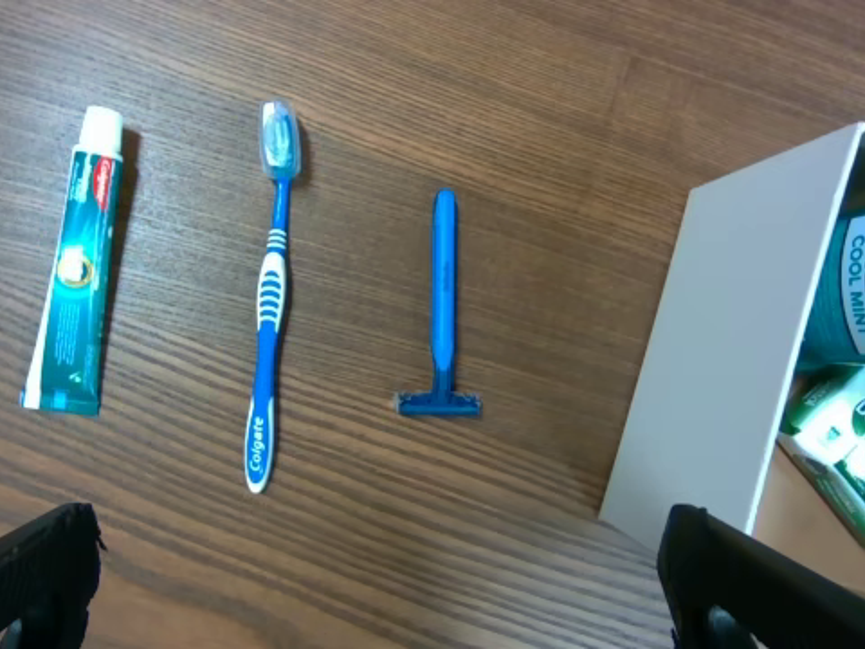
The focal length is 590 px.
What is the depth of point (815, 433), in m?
0.292
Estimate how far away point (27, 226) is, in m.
0.283
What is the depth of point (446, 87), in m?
0.306
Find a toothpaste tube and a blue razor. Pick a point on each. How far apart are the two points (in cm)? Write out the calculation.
Toothpaste tube: pixel (63, 381), depth ≈ 27.5 cm
Blue razor: pixel (440, 402), depth ≈ 29.3 cm
Gap across the image ≈ 18.0 cm
Depth gap = 29.3 − 27.5 = 1.8 cm
Straight-line distance = √(gap across the image² + depth gap²) = √(18.0² + 1.8²) = 18.1 cm
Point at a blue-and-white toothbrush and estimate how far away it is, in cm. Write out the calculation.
Pixel: (280, 123)
Edges: (263, 488), (282, 102)
Size in the image = √((282 − 263)² + (488 − 102)²) = 386 px
True size ≈ 18.6 cm
Depth = focal length × true size / size in the image = 590 × 18.6 / 386 = 28.4 cm
